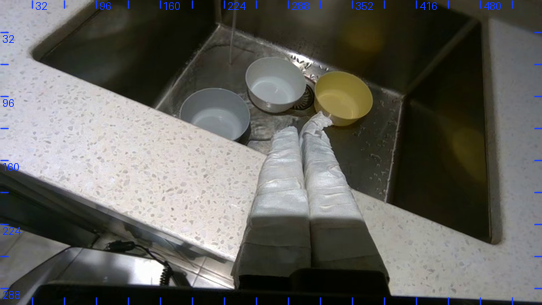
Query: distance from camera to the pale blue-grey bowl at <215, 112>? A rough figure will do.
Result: Around 0.53 m.
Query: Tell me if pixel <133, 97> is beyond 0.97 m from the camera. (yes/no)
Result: No.
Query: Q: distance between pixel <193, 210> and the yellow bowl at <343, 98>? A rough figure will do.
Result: Around 0.45 m.
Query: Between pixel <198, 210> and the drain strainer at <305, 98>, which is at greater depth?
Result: The drain strainer at <305, 98>.
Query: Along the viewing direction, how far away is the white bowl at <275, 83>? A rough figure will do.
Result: Around 0.58 m.
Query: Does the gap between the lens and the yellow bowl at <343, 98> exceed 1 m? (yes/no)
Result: No.
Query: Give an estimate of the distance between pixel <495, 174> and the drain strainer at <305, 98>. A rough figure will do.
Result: Around 0.37 m.
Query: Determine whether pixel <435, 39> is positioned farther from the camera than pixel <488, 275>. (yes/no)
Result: Yes.
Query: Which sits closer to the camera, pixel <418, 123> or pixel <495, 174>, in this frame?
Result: Pixel <495, 174>.
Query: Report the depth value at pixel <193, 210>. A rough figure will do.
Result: Around 0.22 m.
